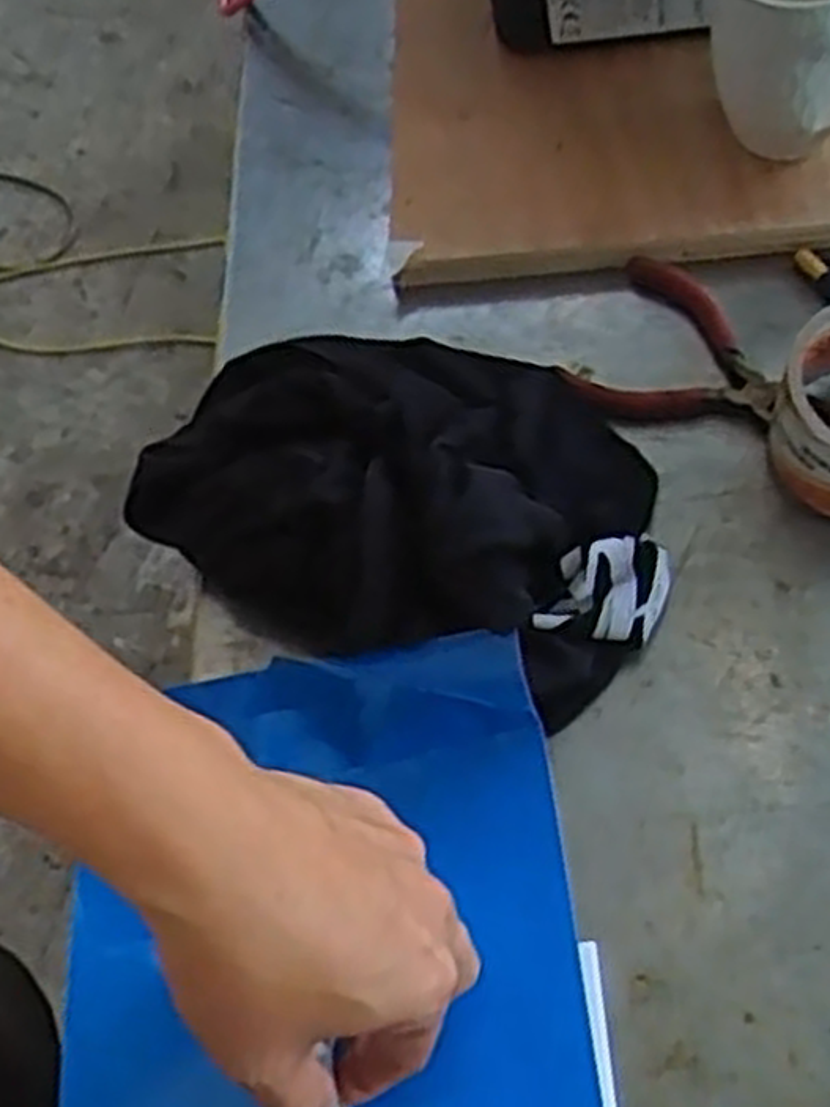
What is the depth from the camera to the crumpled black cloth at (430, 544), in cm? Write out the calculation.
Opposite edges: (144, 449), (662, 619)
Physical size across the view: about 24.0 cm
Apparent size = sqrt((662 - 144)^2 + (619 - 449)^2) = 545 px
Focal length: about 1190 px
Distance = focal length * physical size / apparent size = 1190 * 24.0 / 545 = 52.4 cm
